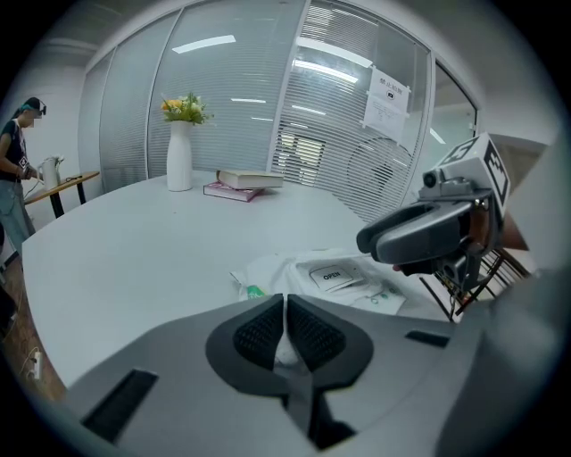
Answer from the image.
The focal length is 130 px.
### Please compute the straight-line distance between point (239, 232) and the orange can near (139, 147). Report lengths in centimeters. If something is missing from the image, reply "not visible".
not visible

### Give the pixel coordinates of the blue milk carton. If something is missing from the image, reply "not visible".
not visible

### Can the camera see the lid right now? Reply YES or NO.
YES

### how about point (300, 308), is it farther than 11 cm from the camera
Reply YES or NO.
NO

